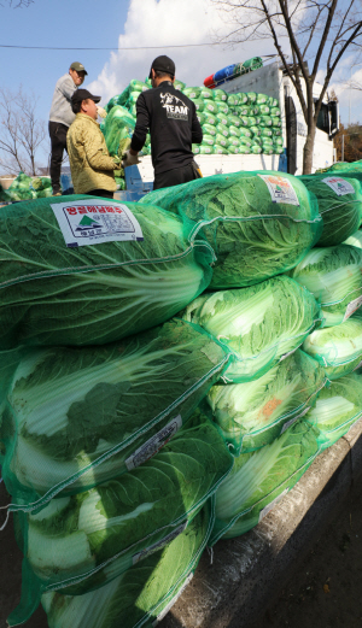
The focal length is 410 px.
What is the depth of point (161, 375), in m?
1.462
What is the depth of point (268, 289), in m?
1.863
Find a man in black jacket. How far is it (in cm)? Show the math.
Position in the image: (165, 128)
Edge pixels: (159, 57), (170, 186)
Span in the image = √((170 − 159)² + (186 − 57)²) = 129 px
Actual span ≈ 93.4 cm
Depth = focal length × actual span ÷ span in the image = 410 × 93.4 ÷ 129 = 296.9 cm
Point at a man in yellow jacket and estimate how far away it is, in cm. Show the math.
Position in the image: (89, 150)
Edge pixels: (79, 89), (98, 195)
Span in the image = √((98 − 79)² + (195 − 89)²) = 108 px
Actual span ≈ 83.5 cm
Depth = focal length × actual span ÷ span in the image = 410 × 83.5 ÷ 108 = 317.0 cm
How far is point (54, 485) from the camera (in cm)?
130.3
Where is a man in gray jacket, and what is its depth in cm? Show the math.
Position in the image: (63, 118)
Edge pixels: (53, 193), (73, 63)
Span in the image = √((73 − 53)² + (193 − 63)²) = 132 px
Actual span ≈ 147.1 cm
Depth = focal length × actual span ÷ span in the image = 410 × 147.1 ÷ 132 = 456.9 cm
